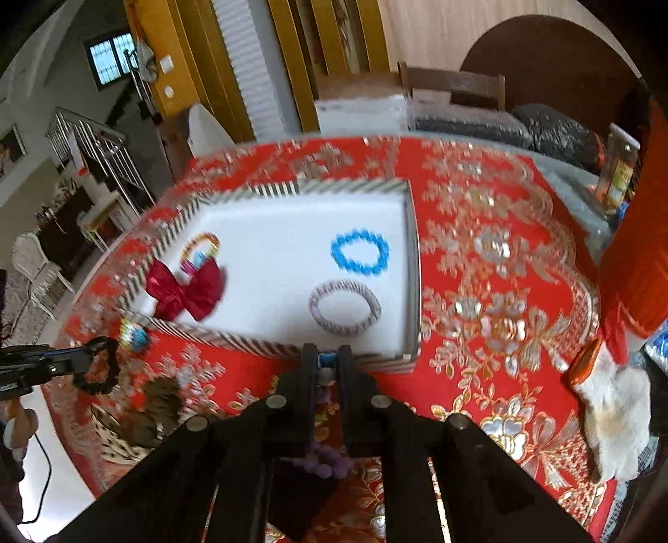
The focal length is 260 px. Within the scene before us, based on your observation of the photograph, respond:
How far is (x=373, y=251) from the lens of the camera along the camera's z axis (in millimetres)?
263

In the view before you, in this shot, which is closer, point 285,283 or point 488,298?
point 488,298

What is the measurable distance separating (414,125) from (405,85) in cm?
31.0

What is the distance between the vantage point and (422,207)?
0.989 ft

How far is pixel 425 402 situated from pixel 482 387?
4.8cm

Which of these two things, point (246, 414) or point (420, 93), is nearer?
point (246, 414)

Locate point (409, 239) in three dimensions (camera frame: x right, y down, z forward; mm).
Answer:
(93, -49, 258)

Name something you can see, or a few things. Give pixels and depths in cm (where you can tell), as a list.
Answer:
- red bow (184, 288): 25.3 cm
- blue bead bracelet (361, 253)
- white glove (614, 418)
- striped white tray (411, 267)
- silver bangle (345, 311)
- multicolour bead bracelet (326, 370)

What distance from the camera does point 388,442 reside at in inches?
2.46

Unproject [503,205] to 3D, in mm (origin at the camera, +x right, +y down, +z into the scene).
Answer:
(253, -112, 280)

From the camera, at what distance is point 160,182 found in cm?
209.0

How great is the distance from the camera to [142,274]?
0.913ft

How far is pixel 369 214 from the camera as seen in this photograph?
303 mm

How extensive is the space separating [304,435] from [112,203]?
2859 millimetres

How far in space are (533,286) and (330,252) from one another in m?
0.225

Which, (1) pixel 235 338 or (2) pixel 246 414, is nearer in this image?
(2) pixel 246 414

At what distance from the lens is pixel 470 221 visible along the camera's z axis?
27.1 cm

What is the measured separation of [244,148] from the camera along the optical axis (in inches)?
23.12
